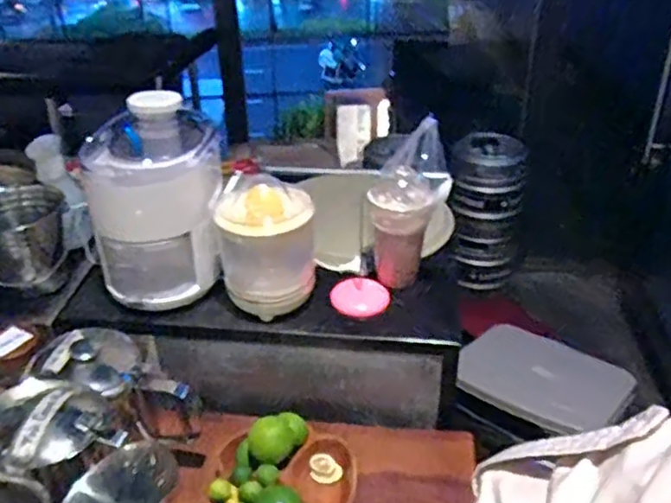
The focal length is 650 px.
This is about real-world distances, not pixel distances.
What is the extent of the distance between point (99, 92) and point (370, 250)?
142.6 cm

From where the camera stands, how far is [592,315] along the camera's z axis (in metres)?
2.098

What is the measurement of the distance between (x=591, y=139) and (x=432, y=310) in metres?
1.116

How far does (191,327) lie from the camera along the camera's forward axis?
0.927 m

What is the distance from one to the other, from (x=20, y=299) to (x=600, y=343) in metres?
1.779

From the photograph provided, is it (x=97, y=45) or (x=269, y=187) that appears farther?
(x=97, y=45)

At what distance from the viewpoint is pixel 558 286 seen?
2094mm

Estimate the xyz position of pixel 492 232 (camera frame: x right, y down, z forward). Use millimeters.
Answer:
(488, -61, 2026)

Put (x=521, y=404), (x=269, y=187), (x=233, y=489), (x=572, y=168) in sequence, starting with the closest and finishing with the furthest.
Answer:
(x=233, y=489) → (x=269, y=187) → (x=521, y=404) → (x=572, y=168)

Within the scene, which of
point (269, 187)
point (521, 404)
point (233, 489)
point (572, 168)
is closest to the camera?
point (233, 489)

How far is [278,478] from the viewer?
0.827 meters

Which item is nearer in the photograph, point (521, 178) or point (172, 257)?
point (172, 257)

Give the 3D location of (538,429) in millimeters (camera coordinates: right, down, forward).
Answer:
(374, 327, 1200)

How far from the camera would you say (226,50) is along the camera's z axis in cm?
201.4

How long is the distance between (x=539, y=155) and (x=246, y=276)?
131.9cm

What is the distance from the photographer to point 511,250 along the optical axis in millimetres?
2049

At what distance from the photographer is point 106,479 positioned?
0.575m

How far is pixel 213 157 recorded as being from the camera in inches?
36.17

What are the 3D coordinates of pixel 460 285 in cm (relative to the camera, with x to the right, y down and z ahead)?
(40.1, 11.0, 208.9)

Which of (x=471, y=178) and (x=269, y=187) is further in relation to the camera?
(x=471, y=178)

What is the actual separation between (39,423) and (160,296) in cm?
28.3

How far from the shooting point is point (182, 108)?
3.103 feet

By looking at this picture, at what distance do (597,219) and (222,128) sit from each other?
122.4 centimetres
